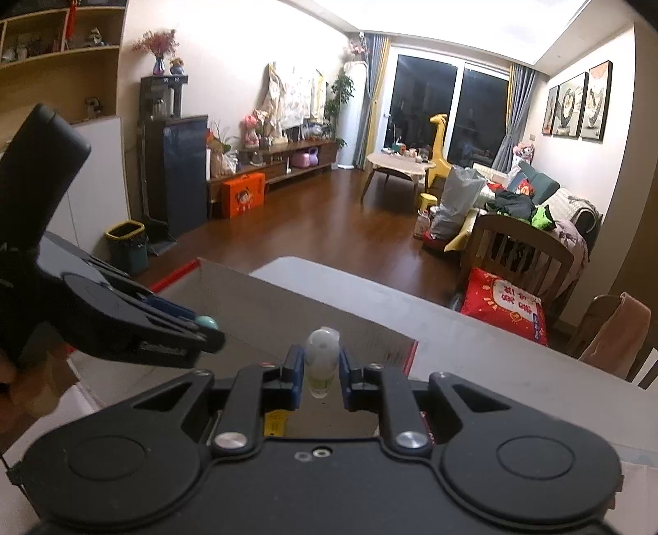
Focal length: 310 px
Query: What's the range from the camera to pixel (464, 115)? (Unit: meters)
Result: 3.728 meters
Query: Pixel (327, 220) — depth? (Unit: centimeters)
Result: 272.5 centimeters
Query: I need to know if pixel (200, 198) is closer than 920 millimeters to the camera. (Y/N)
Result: N
